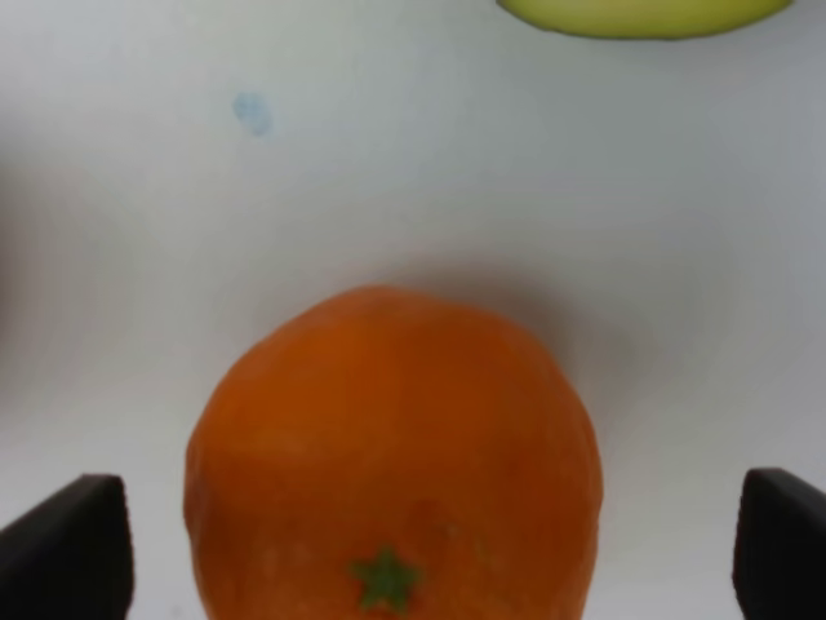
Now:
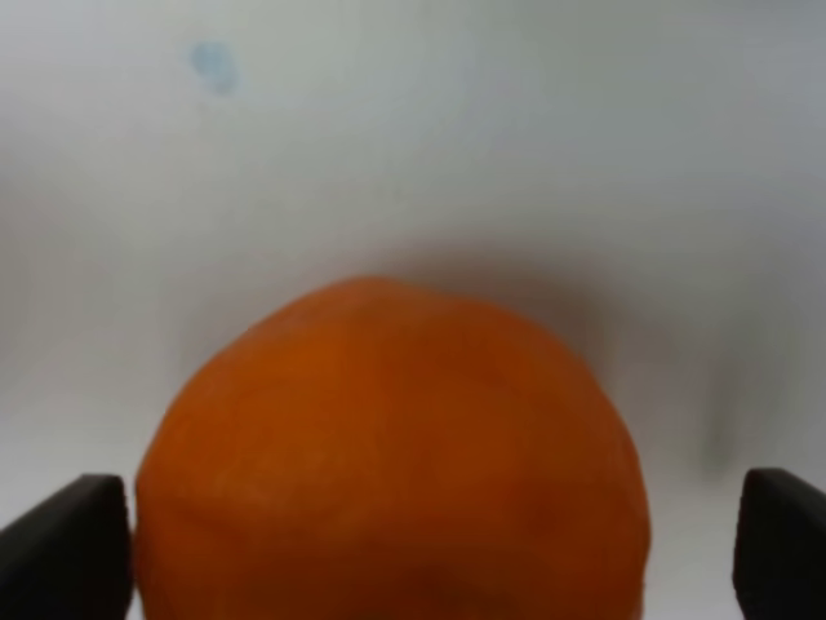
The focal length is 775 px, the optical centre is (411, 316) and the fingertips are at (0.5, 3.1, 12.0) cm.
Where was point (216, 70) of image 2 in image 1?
[254, 116]
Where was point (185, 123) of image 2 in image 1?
[226, 159]
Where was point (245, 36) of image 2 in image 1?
[278, 89]
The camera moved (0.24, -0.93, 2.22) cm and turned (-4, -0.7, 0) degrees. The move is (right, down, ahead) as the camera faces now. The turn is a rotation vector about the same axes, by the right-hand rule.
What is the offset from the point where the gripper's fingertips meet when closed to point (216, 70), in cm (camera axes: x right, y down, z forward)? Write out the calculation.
In image 1: (254, 116)
Lens distortion: small
With the camera's turn undone = (254, 116) rotated by (4, 0.7, 0) degrees = (261, 58)
Disparity in x = 261 − 216 = 45 px
Pixels from centre = 261 − 411 = -150 px
Depth = (focal length × move right − pixels from centre × move ahead) ÷ disparity = (775 × 0.24 − (-150) × 2.22) ÷ 45 = (186 − (-333)) ÷ 45 = 519 ÷ 45 = 11.5 cm
Right of the camera = (x − centre x) × depth ÷ focal length = (216 − 411) × 11.5 ÷ 775 = -2.9 cm
Down from the camera = (y − centre y) × depth ÷ focal length = (70 − 316) × 11.5 ÷ 775 = -3.7 cm
From the fingertips = (right, down, depth) − fingertips = (-2.9, -3.7, 11.5) − (0.5, 3.1, 12.0) = (-3.4, -6.8, -0.5) cm
Between the fingers? no
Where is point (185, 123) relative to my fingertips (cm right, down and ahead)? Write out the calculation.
In image 1: (226, 159)
Lens distortion: small
With the camera's turn undone = (226, 159) rotated by (4, 0.7, 0) degrees = (233, 102)
Disparity in x = 233 − 185 = 48 px
Pixels from centre = 233 − 411 = -178 px
Depth = (focal length × move right − pixels from centre × move ahead) ÷ disparity = (775 × 0.24 − (-178) × 2.22) ÷ 48 = (186 − (-395.16)) ÷ 48 = 581.16 ÷ 48 = 12.1 cm
Right of the camera = (x − centre x) × depth ÷ focal length = (185 − 411) × 12.1 ÷ 775 = -3.5 cm
Down from the camera = (y − centre y) × depth ÷ focal length = (123 − 316) × 12.1 ÷ 775 = -3.0 cm
From the fingertips = (right, down, depth) − fingertips = (-3.5, -3.0, 12.1) − (0.5, 3.1, 12.0) = (-4.0, -6.1, 0.1) cm
Between the fingers? no
